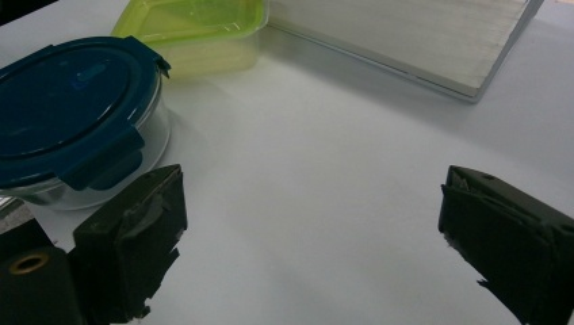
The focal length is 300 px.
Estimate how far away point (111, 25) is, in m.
0.396
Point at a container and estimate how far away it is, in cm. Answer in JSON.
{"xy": [84, 121], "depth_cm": 18.9}
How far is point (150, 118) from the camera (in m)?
0.216
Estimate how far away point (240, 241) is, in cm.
20.4
